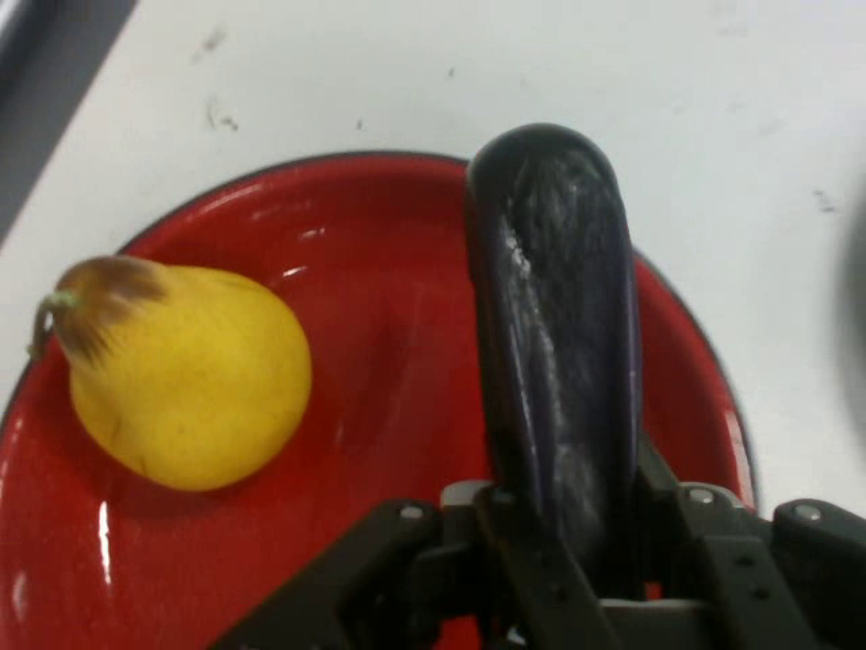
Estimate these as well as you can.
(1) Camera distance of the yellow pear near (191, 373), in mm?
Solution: 256
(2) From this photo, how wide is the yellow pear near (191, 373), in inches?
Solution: 3.8
